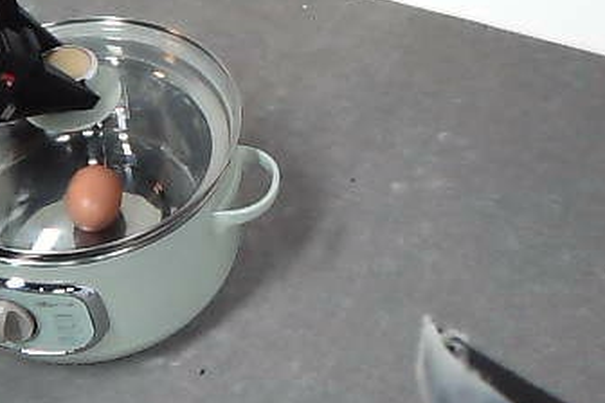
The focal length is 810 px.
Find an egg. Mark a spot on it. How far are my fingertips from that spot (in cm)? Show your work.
Where the fingertips would meet: at (215, 346), depth ≈ 13.4 cm
Egg: at (96, 184), depth ≈ 60.7 cm
Forward = object depth - fingertip depth = 60.7 - 13.4 = 47.3 cm
Right of the fingertips ≈ -9.0 cm
Down from the fingertips ≈ -3.0 cm
Total distance = sqrt(forward^2 + right^2 + down^2) = sqrt(47.3^2 + (-9.0)^2 + (-3.0)^2) = 48.2 cm
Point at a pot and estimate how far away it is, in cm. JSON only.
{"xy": [60, 292], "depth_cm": 51.4}
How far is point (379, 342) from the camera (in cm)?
61.4
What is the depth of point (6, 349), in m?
0.611
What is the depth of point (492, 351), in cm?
60.7
